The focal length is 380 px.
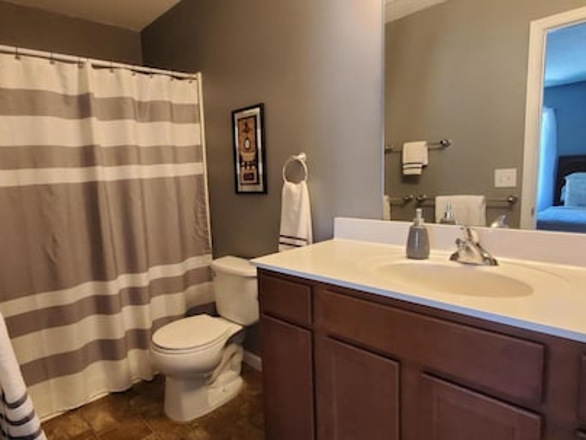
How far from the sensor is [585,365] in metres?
0.85

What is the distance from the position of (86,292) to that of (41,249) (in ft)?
1.08

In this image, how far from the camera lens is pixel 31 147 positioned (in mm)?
1696

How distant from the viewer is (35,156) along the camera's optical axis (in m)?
1.71

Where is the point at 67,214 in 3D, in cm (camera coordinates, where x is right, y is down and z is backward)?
(-117, -3, -183)

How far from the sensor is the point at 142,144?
6.89ft

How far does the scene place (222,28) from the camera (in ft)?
7.04

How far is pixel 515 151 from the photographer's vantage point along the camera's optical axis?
1.38 meters

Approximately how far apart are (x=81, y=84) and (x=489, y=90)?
1.83 m

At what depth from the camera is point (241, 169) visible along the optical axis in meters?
2.19

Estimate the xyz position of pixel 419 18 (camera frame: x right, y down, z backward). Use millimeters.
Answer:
(474, -774, -1537)

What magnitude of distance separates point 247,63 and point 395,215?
3.76ft

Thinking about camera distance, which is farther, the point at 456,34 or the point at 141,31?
the point at 141,31

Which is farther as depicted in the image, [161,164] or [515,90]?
[161,164]

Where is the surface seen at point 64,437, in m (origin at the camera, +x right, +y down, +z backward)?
(-1.08, 1.02, -1.67)

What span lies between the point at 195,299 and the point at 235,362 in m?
0.52

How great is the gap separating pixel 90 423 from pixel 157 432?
1.21 feet

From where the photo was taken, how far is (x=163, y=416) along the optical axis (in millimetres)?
1844

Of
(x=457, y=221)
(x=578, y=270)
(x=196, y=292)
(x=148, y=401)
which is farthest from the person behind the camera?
(x=196, y=292)

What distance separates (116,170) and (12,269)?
2.33 ft

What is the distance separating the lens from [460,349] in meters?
1.01

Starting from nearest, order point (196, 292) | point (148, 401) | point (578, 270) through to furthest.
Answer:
point (578, 270)
point (148, 401)
point (196, 292)

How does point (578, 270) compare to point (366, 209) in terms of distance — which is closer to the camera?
point (578, 270)
